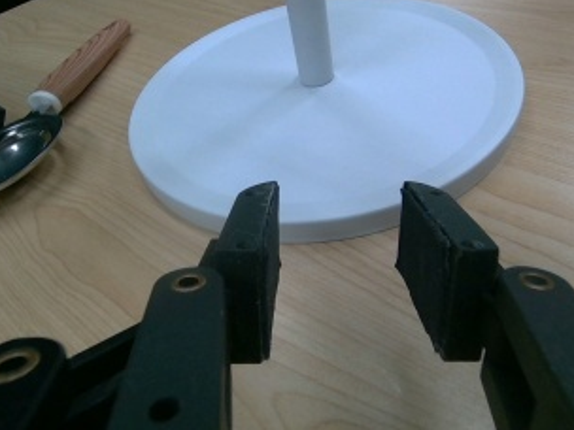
Hey, how wide's the wooden handle at (68, 80) (cm)? Roughly is fine. -> 2 cm.
How far does the wooden handle at (68, 80) lie from the point of view of this shot (cm)? Roughly is fine. -> 26 cm.
